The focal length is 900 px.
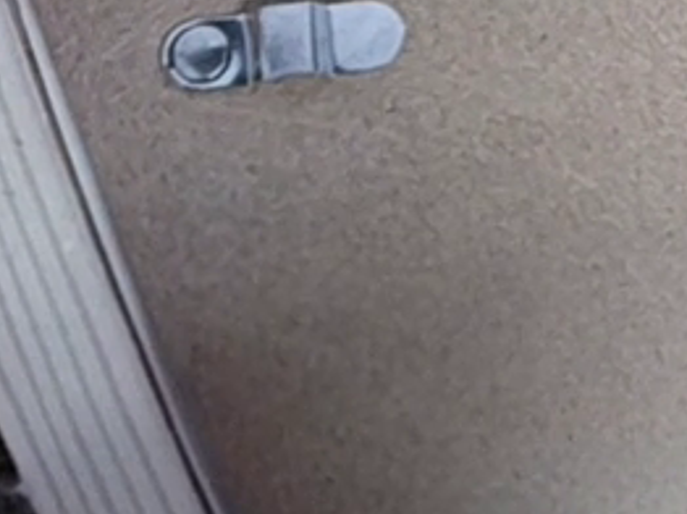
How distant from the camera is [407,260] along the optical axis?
0.305ft

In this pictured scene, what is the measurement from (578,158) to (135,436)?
5.6 cm

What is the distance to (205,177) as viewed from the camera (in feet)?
0.293

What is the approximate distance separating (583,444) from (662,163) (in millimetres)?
34

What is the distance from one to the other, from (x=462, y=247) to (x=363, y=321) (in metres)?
0.013

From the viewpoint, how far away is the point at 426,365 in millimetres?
92

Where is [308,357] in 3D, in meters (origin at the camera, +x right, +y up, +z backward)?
(-0.004, -0.010, -0.090)

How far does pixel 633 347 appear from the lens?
9.7cm

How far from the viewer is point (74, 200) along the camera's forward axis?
82 mm

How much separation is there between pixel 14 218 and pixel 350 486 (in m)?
0.042

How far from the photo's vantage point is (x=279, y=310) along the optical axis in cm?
9.0

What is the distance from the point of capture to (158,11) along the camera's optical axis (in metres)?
0.090

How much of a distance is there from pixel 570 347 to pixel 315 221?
31mm

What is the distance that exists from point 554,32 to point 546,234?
0.023 metres

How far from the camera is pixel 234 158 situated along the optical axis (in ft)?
0.296

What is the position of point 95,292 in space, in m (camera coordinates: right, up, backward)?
(-0.023, -0.003, -0.082)

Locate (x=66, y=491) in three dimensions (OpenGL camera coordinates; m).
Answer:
(-0.025, -0.021, -0.077)

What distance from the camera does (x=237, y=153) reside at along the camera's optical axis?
0.090 meters
